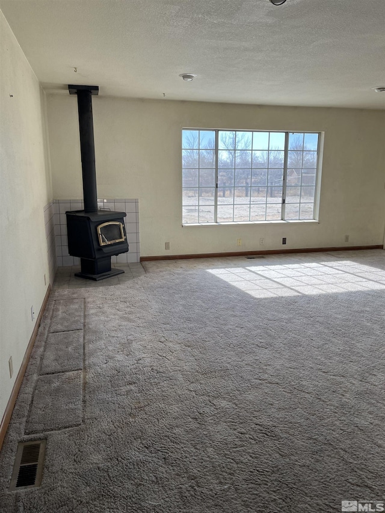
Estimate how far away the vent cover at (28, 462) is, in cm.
176.1
